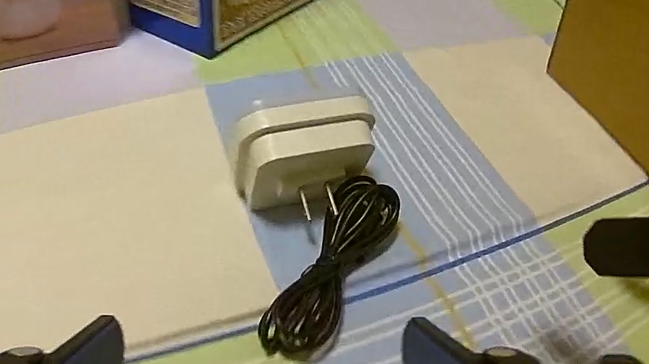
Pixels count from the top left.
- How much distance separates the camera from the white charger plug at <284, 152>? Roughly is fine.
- 9 inches
